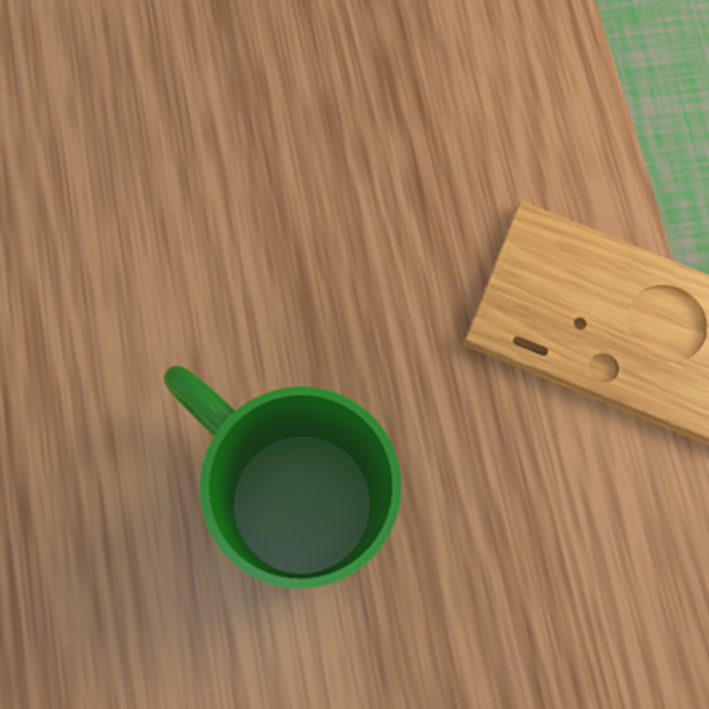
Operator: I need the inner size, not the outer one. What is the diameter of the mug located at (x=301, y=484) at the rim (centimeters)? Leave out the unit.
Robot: 6.4
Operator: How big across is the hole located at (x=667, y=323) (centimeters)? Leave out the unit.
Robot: 3.6
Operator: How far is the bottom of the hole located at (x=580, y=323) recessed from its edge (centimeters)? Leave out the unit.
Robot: 0.5
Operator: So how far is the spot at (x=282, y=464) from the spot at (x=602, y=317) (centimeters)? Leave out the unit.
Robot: 15.5
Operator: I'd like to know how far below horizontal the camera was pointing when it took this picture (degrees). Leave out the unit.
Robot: 75
